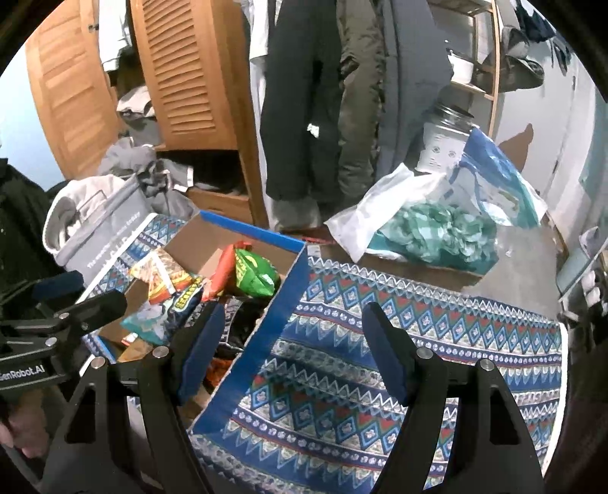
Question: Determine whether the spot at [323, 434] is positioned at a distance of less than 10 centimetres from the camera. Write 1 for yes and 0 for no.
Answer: 0

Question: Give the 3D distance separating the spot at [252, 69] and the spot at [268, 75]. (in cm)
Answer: 8.5 centimetres

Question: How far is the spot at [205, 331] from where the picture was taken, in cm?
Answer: 9.1 centimetres

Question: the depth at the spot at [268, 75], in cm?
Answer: 46.1 centimetres

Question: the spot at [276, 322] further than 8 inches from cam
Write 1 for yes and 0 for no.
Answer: 1

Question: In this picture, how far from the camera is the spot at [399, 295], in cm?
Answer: 37.3 centimetres

